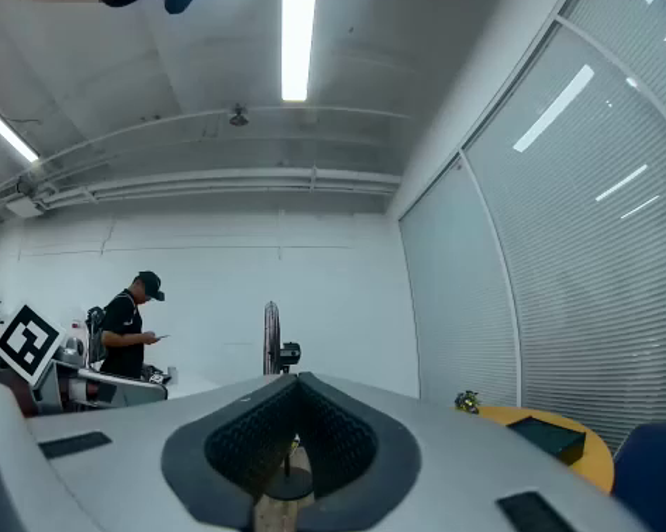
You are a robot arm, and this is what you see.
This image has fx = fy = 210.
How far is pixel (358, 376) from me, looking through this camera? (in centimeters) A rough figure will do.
211 centimeters.
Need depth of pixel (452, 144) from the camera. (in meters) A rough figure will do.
1.66 meters.
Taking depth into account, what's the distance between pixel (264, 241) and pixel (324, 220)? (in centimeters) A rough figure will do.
89 centimeters.
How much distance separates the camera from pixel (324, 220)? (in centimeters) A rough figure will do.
295 centimeters.
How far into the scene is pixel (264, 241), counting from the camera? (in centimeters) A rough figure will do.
270 centimeters.
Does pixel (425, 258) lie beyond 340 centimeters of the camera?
No.
